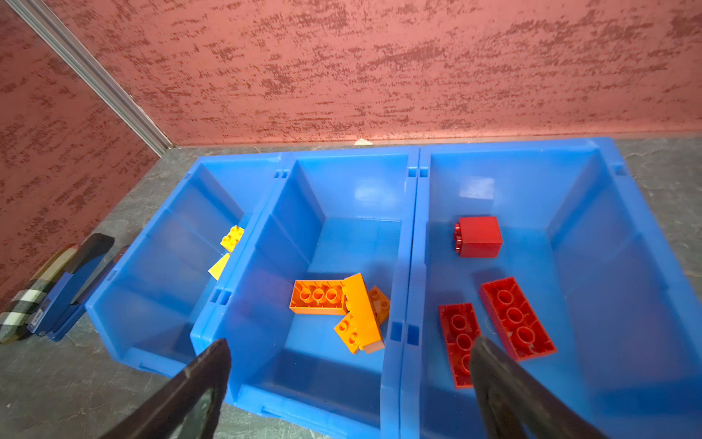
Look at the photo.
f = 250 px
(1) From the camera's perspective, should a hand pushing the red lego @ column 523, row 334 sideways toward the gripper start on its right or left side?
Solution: right
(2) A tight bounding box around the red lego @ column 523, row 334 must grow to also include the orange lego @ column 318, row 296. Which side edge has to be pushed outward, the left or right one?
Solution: left
